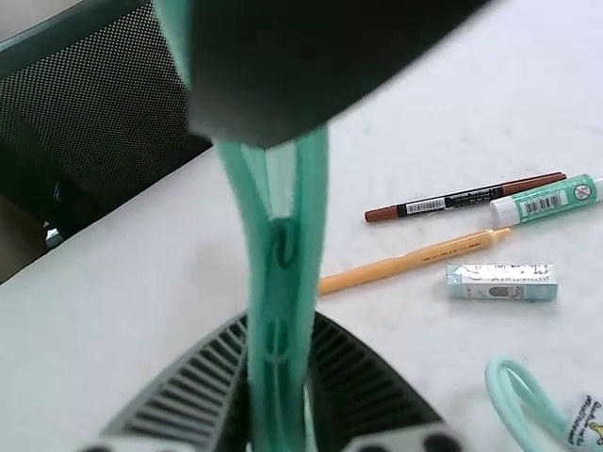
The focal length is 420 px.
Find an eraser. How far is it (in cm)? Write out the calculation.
Pixel: (500, 281)
Edge pixels: (501, 264), (501, 298)
Apparent size = 298 - 264 = 34 px
True size ≈ 2.0 cm
Distance = focal length * true size / apparent size = 420 * 2.0 / 34 = 24.7 cm
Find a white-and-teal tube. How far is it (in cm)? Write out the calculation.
Pixel: (545, 200)
Edge pixels: (542, 187), (550, 215)
Apparent size = sqrt((550 - 542)^2 + (215 - 187)^2) = 29 px
True size ≈ 1.9 cm
Distance = focal length * true size / apparent size = 420 * 1.9 / 29 = 27.5 cm
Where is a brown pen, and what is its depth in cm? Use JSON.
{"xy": [467, 198], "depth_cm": 30.6}
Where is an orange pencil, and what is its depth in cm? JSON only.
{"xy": [415, 258], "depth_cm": 29.0}
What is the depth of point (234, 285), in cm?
33.9
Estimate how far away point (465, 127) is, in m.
0.38
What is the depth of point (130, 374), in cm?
31.5
